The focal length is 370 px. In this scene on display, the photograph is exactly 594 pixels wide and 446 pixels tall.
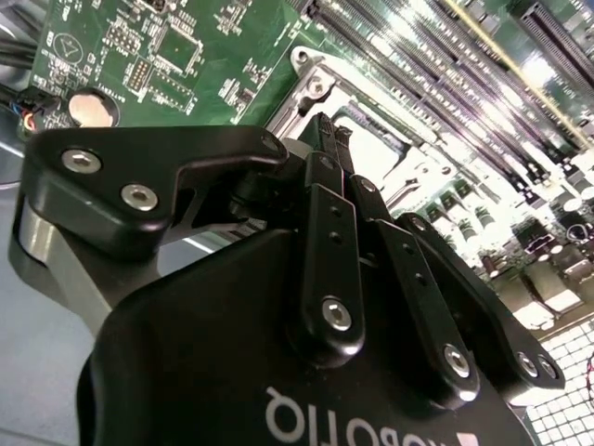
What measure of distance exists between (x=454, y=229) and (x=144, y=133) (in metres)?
0.183

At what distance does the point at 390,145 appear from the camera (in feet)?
0.584

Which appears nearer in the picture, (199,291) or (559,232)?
(199,291)

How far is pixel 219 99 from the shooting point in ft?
0.566

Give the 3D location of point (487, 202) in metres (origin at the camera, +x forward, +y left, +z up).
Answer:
(0.204, -0.108, 0.011)

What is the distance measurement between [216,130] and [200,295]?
0.188 ft

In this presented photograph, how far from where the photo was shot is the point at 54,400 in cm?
13.1

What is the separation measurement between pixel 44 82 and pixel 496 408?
0.699 ft

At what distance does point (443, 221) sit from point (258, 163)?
134 mm

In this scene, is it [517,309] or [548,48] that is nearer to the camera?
[548,48]

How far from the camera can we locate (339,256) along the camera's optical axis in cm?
8.4

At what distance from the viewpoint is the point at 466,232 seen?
21.4 cm

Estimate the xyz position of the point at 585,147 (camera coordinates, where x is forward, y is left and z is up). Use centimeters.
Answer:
(17.7, -14.2, 3.6)

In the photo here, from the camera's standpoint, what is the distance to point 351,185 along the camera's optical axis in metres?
0.131

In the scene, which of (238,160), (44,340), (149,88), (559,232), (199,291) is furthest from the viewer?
(559,232)

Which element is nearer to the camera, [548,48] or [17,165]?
[548,48]

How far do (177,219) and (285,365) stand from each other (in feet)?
0.169

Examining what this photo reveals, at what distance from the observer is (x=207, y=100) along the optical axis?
0.173 meters

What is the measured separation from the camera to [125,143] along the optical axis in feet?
0.277

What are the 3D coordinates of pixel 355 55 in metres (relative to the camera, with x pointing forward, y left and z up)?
(0.157, -0.026, 0.071)

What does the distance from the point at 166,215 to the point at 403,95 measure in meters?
0.131

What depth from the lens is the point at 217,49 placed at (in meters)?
0.159

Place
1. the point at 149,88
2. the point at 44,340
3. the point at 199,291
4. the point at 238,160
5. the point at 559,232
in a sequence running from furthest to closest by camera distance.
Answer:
the point at 559,232, the point at 149,88, the point at 44,340, the point at 238,160, the point at 199,291
